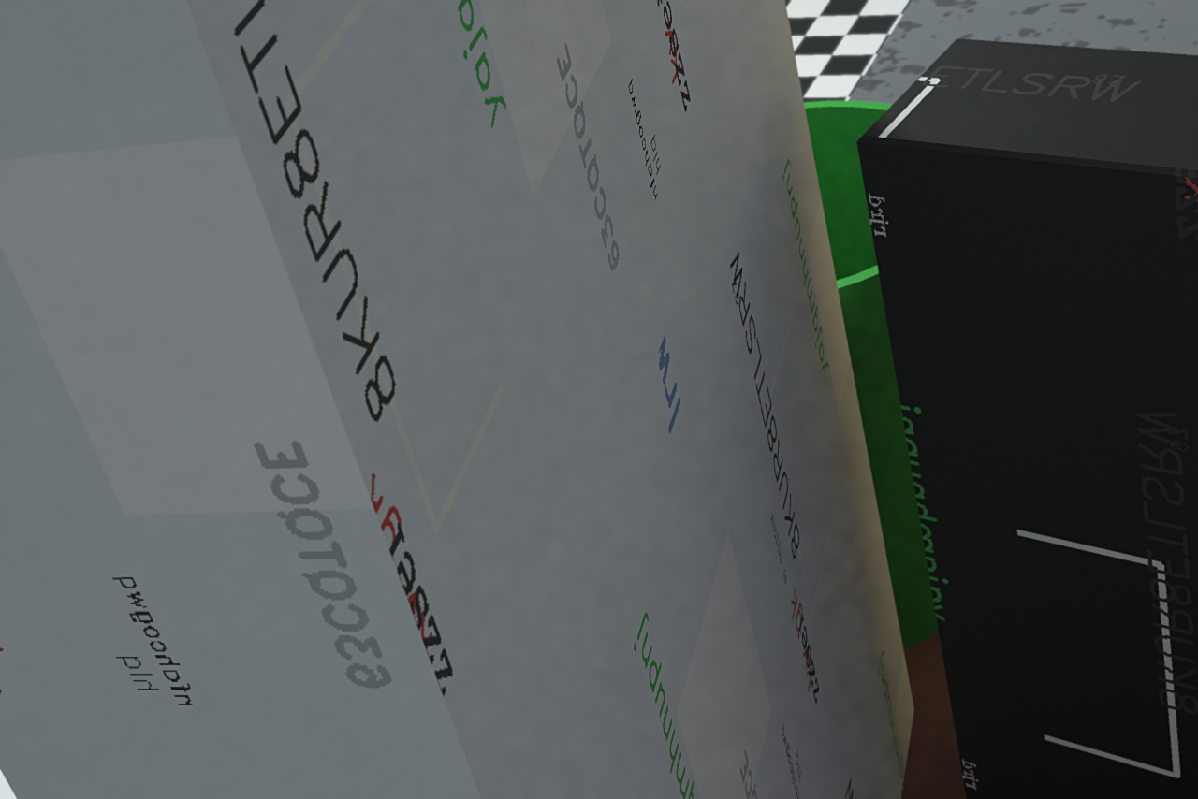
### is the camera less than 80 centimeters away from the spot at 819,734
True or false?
True.

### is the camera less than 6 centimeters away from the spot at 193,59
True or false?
False.

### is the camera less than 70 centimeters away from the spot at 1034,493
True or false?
True.

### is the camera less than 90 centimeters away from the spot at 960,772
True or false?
True.

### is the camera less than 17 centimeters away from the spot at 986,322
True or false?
False.

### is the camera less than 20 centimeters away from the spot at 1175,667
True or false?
False.

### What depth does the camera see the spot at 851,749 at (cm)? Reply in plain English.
Maybe 37.4 centimeters.

